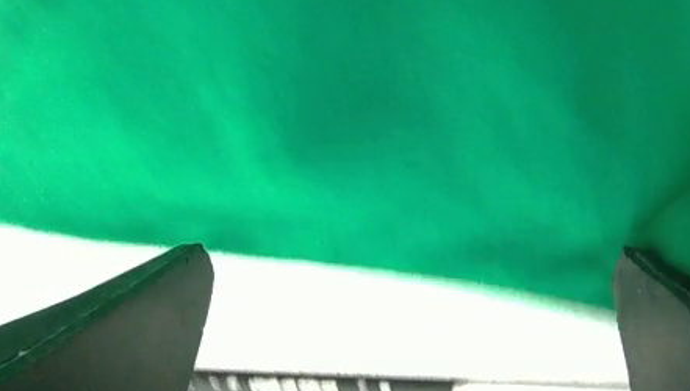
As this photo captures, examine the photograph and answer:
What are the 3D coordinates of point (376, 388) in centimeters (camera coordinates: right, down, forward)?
(1.2, 6.9, 24.1)

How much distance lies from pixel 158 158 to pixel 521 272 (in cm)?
9.5

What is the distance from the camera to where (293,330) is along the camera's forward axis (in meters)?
0.227

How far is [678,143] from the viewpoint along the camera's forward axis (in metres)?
0.119

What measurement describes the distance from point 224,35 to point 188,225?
0.232 feet

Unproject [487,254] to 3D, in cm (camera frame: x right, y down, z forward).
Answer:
(3.5, 1.4, 16.0)

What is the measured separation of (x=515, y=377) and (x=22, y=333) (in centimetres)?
14.8

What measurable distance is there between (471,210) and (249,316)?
0.105m

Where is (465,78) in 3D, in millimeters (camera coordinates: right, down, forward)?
(23, -22, 125)

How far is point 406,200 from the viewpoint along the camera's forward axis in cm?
15.6

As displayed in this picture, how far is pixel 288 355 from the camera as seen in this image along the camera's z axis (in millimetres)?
242

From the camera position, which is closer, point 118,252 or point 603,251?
point 603,251

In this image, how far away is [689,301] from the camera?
98 millimetres

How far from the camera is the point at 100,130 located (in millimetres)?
175

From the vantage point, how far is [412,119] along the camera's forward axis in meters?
0.137

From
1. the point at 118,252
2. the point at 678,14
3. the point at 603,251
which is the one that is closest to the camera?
the point at 678,14

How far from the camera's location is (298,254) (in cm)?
18.7

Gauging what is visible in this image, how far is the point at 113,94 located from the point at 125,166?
0.025 m

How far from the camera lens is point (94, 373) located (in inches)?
4.17

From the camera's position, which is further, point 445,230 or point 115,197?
point 115,197

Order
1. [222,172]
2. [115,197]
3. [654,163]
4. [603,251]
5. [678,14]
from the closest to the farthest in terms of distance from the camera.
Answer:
[678,14], [654,163], [603,251], [222,172], [115,197]

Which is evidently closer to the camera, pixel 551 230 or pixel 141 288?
pixel 141 288

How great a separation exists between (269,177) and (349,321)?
2.57 inches
